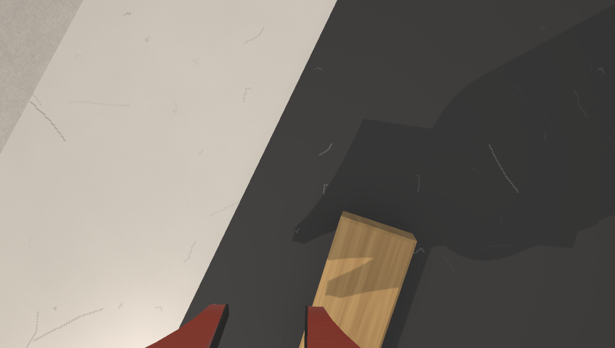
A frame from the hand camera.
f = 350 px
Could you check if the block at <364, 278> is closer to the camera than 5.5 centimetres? no
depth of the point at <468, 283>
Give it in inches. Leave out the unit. 5.2
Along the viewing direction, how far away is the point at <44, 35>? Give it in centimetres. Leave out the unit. 121.9
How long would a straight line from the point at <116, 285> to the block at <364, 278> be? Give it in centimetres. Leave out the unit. 11.2
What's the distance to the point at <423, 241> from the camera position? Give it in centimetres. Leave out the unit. 13.5
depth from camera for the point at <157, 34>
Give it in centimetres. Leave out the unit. 15.1
